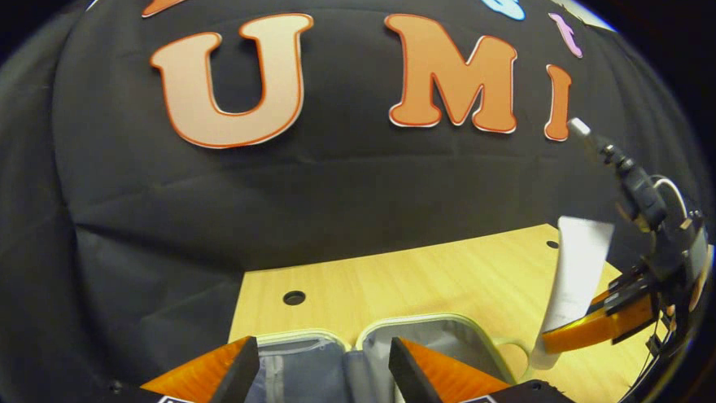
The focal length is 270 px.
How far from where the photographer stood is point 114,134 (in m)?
0.372

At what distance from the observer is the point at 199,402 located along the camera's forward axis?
5.3 cm

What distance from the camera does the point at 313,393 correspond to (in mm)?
291

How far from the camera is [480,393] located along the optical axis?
70 mm

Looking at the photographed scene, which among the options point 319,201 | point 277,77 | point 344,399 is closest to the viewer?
point 344,399

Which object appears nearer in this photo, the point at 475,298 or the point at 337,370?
the point at 337,370

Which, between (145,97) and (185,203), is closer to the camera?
(145,97)

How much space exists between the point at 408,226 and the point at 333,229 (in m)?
0.209

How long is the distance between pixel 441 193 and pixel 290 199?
380 millimetres

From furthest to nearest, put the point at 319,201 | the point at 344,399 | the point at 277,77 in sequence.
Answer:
the point at 319,201
the point at 277,77
the point at 344,399

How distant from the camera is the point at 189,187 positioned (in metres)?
0.495

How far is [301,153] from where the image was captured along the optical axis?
52.1 cm

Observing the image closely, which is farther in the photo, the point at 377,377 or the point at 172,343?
the point at 172,343

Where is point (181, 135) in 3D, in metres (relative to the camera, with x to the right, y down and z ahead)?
(-0.351, -0.171, 0.431)

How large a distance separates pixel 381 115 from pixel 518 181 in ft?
1.669

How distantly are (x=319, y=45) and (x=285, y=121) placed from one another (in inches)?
7.55

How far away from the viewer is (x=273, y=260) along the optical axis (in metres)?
0.653

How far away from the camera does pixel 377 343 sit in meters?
0.406

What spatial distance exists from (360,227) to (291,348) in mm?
375

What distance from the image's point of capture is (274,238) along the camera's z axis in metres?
0.616

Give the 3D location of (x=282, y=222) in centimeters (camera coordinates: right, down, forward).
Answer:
(-17.7, 5.5, 59.4)

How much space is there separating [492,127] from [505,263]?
436mm

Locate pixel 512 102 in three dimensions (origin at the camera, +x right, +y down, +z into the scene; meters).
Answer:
(0.416, -0.312, 0.563)
